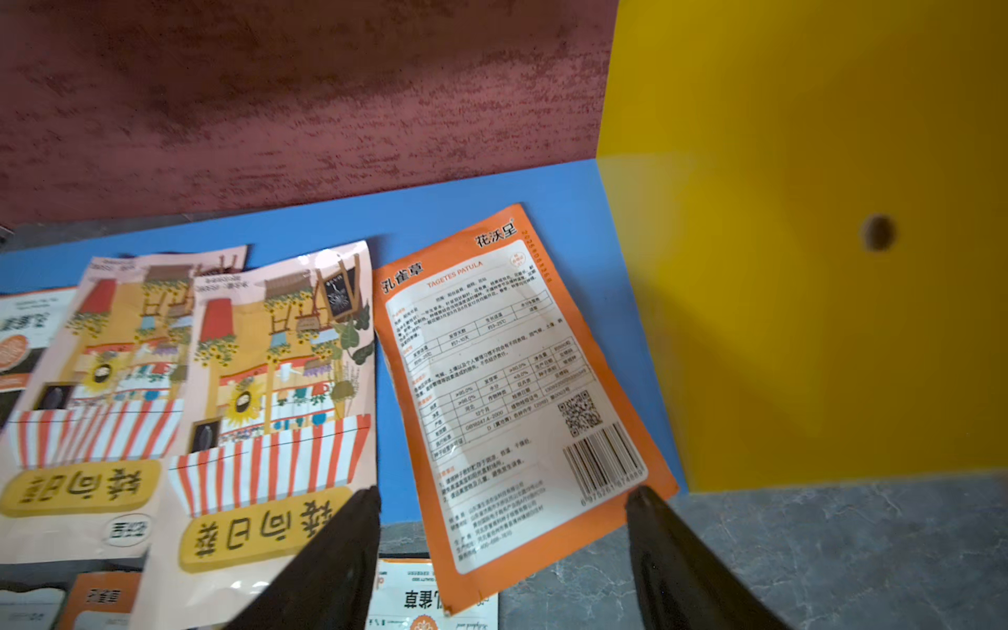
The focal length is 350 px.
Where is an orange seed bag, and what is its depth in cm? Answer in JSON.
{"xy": [507, 370], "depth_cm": 18.7}
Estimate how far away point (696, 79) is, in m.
0.12
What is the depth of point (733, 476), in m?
0.12
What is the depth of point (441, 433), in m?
0.18
